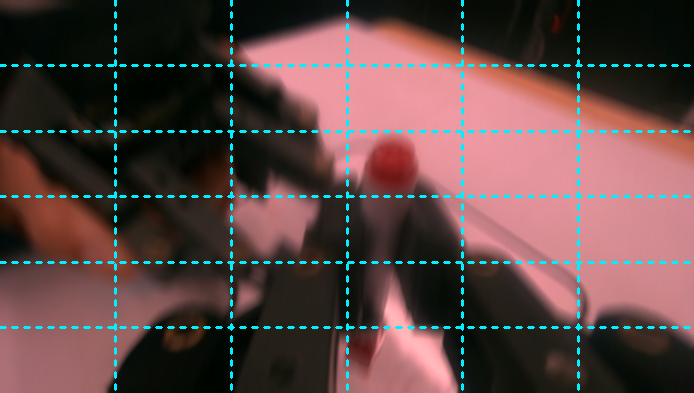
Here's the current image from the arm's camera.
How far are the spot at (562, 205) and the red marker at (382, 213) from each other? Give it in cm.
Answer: 23.3 cm
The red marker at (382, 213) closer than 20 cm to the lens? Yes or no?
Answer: Yes
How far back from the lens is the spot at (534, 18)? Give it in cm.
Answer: 153.9 cm
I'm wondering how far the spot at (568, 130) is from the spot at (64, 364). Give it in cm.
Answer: 41.2 cm
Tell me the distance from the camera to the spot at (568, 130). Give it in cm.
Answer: 33.8 cm
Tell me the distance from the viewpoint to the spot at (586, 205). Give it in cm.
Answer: 26.4 cm
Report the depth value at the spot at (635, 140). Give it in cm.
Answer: 33.3 cm
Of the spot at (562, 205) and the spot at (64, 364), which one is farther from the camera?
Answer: The spot at (562, 205)
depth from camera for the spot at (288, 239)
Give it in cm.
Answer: 22.4 cm
